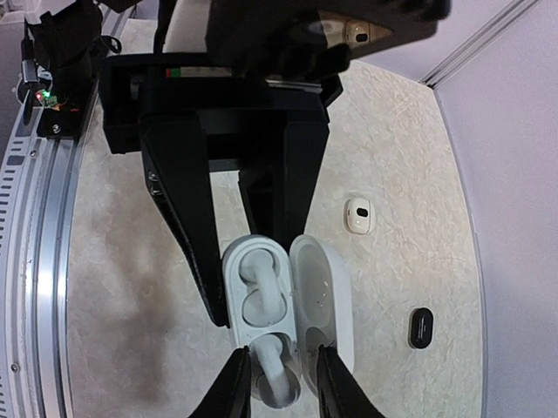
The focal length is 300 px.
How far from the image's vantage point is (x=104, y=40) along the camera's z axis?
36.9 cm

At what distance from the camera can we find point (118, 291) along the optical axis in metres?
0.301

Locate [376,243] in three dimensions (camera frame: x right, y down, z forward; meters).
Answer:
(0.148, 0.055, 0.442)

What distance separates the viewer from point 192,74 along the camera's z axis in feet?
0.312

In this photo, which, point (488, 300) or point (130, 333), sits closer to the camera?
point (130, 333)

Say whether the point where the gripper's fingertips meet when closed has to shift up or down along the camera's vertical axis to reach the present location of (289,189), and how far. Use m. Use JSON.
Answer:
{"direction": "up", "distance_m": 0.059}

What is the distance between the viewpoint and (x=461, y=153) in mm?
610

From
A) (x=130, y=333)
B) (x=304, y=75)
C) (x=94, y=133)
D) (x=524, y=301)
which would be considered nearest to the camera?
(x=304, y=75)

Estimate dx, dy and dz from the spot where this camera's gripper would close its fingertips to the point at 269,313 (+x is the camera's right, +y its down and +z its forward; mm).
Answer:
(-5, -16, 4)

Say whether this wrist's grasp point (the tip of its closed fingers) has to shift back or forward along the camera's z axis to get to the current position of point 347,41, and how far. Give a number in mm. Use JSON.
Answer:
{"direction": "back", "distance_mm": 37}

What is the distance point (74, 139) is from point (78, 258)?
15.9 centimetres

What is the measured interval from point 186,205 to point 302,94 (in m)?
0.062

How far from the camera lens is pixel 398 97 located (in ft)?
1.900

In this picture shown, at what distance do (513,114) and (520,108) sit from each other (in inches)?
0.87

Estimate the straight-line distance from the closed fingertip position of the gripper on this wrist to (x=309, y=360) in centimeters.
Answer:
1.1

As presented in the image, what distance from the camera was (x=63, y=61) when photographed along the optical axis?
250mm

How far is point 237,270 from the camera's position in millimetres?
98

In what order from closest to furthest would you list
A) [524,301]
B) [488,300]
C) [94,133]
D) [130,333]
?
1. [130,333]
2. [94,133]
3. [524,301]
4. [488,300]

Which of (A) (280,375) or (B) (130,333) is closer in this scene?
(A) (280,375)

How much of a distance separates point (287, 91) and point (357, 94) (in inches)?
18.79

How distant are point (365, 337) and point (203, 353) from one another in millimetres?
227

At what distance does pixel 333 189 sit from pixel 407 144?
0.218m

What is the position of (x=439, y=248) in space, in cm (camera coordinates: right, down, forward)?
(29.3, 7.5, 49.2)

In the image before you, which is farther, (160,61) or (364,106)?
(364,106)

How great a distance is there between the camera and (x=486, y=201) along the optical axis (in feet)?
1.774

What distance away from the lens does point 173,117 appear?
91 millimetres

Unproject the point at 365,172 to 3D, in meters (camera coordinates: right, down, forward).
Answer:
(0.141, -0.058, 0.477)
